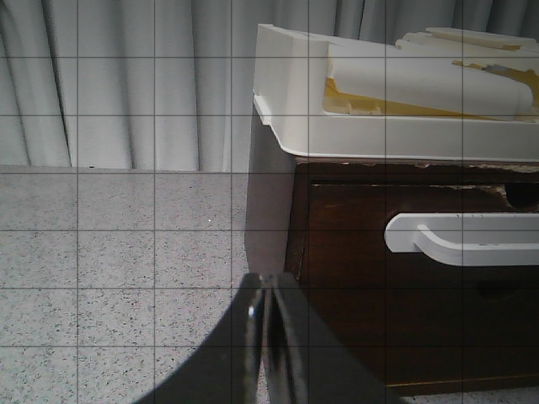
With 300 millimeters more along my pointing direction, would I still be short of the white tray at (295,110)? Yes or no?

no

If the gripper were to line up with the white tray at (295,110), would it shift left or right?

right

